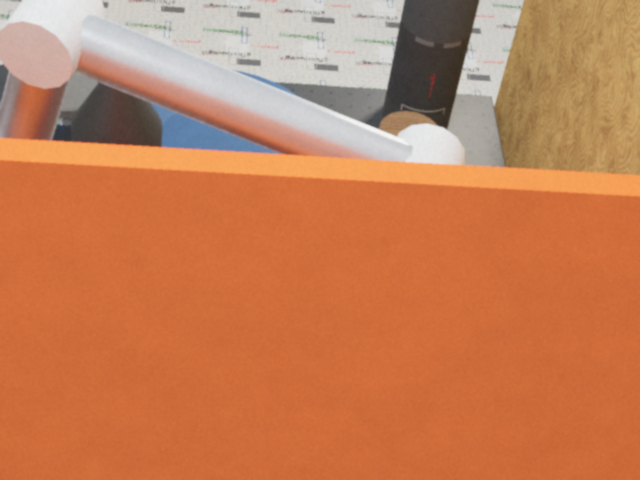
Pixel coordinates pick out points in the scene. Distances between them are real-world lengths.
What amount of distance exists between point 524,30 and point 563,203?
2.671 ft

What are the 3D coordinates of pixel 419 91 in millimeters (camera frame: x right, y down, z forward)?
(123, -183, 1583)

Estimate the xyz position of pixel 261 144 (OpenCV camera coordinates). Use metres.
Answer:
(-0.047, -0.077, 1.038)

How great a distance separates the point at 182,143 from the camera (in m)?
1.578

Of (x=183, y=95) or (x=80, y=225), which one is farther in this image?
(x=183, y=95)

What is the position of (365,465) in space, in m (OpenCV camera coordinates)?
(0.037, 0.185, 1.052)

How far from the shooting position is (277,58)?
2700 millimetres

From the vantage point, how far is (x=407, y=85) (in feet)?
5.201

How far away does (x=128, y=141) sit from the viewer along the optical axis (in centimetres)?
121.8

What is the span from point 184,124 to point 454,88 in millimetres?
340

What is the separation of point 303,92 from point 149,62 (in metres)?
0.693

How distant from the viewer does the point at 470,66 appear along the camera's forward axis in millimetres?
2757

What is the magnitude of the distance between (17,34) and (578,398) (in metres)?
0.512

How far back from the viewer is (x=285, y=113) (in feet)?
3.354

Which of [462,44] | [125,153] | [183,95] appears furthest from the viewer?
[462,44]

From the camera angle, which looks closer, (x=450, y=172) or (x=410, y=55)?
(x=450, y=172)

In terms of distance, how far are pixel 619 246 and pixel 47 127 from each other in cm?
47.9

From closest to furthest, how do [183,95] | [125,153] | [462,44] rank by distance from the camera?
[125,153]
[183,95]
[462,44]

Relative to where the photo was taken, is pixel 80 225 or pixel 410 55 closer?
pixel 80 225

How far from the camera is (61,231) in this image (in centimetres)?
83.9

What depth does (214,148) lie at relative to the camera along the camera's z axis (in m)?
1.579

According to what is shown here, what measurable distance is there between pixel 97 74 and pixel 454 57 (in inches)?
25.68

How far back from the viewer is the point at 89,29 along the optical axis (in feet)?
3.242
